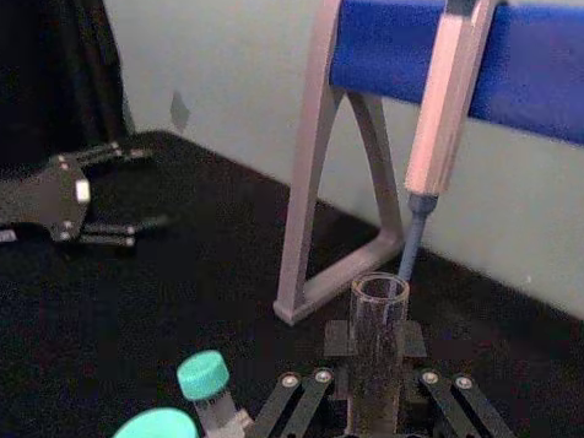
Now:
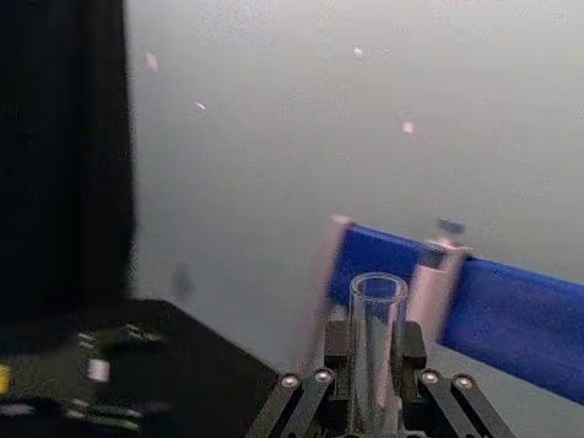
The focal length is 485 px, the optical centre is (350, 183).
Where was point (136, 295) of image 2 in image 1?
[136, 129]
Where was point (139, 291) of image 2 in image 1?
[138, 125]
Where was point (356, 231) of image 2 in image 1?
[356, 1]
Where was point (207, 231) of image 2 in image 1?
[194, 48]
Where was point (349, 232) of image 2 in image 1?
[347, 2]
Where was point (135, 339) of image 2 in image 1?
[121, 156]
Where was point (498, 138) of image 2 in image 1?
out of view
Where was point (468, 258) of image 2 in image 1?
[503, 2]
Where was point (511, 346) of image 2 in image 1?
[562, 107]
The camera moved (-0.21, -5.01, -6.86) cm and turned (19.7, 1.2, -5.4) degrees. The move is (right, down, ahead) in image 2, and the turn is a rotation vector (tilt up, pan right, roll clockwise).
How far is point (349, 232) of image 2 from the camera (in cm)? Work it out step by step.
In image 1: (347, 2)
Lens distortion: small
With the camera's turn undone = (347, 2) rotated by (-19.7, -1.2, 5.4) degrees = (346, 176)
Disparity in y = 176 - 232 = -56 px
Pixels from centre = 176 - 183 = -7 px
Depth = (focal length × move down - pixels from centre × move ahead) / disparity = (485 × (-5.01) - (-7) × (-6.86)) / (-56) = (-2429.85 - 48.02) / (-56) = -2477.87 / (-56) = 44.2 cm
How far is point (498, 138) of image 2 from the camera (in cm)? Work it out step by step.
In image 1: out of view, so can't triangulate
Estimated depth ≈ 45.0 cm
